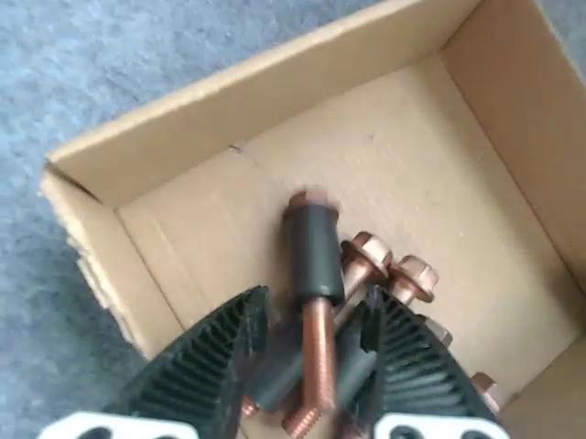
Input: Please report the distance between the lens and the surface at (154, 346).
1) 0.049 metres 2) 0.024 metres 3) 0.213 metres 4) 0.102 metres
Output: 4) 0.102 metres
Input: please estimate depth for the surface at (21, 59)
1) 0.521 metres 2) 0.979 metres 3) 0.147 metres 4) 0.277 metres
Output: 3) 0.147 metres
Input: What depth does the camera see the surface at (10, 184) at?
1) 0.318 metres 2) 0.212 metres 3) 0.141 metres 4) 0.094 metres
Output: 3) 0.141 metres
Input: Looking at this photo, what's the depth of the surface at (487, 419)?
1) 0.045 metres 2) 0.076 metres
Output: 2) 0.076 metres
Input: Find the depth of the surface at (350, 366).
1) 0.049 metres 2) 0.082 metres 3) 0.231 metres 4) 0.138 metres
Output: 4) 0.138 metres
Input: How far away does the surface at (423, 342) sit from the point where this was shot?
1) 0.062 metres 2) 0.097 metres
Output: 2) 0.097 metres
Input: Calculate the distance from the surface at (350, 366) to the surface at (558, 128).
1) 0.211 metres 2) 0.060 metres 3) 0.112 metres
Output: 3) 0.112 metres
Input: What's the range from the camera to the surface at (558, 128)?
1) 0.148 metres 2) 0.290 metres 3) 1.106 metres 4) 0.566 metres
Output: 1) 0.148 metres
